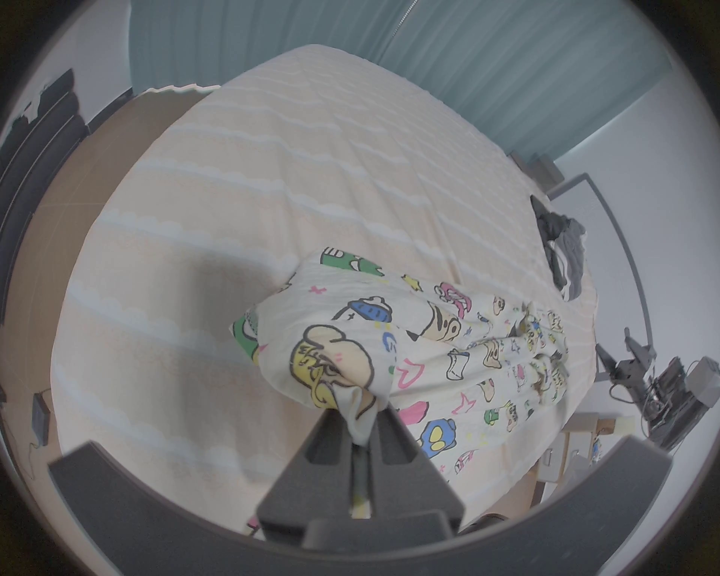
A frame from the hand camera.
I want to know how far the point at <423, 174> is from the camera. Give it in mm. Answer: 297 mm
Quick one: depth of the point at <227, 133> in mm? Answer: 173 mm
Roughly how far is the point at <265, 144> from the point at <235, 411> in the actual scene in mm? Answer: 273 mm
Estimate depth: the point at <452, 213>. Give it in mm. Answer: 289 mm
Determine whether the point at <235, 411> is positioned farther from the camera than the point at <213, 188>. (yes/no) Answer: No
